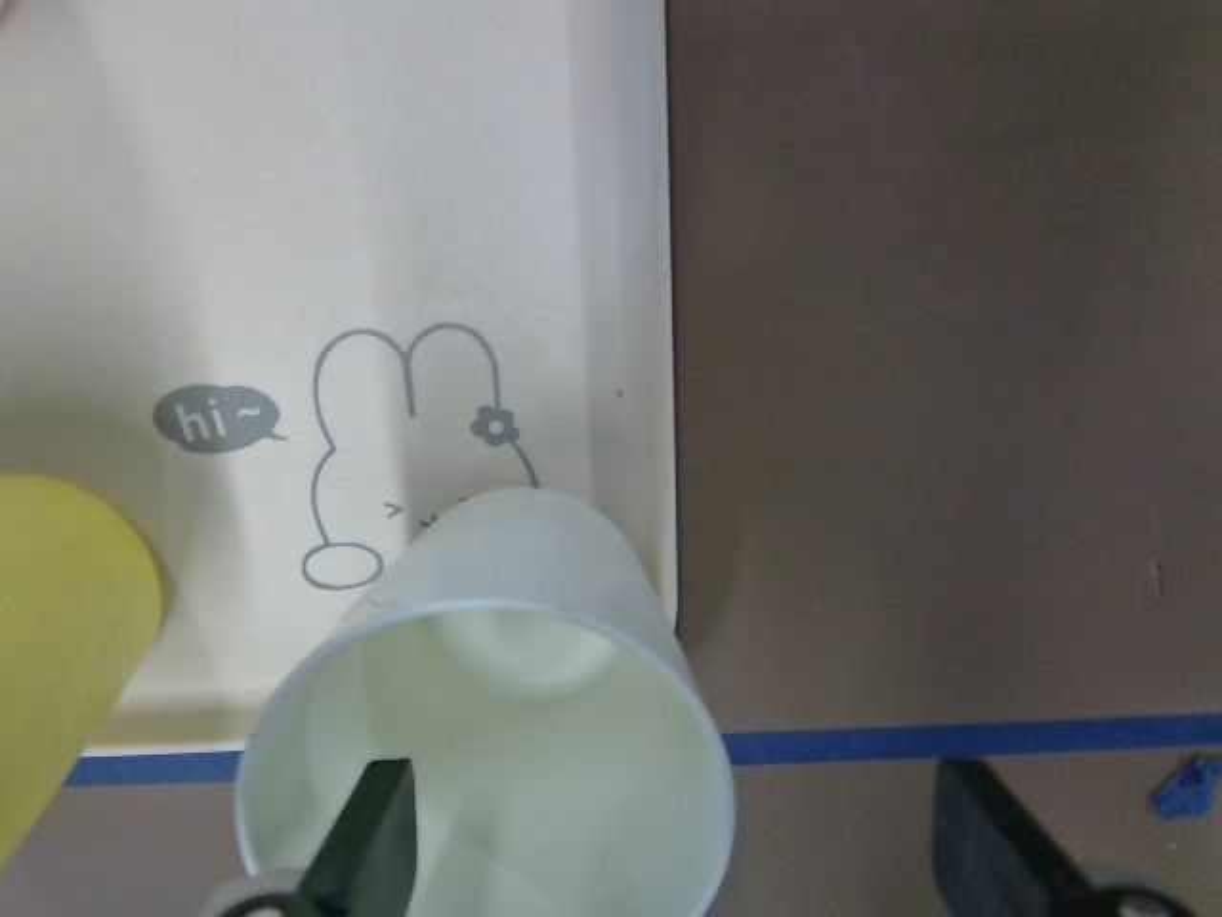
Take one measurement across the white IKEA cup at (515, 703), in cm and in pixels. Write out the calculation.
True size: about 6.4 cm
Endpoints: (268, 703), (701, 703)
Size in pixels = 701 - 268 = 433 px
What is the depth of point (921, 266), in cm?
19.7
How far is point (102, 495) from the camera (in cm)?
20.7
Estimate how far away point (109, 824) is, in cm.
23.6
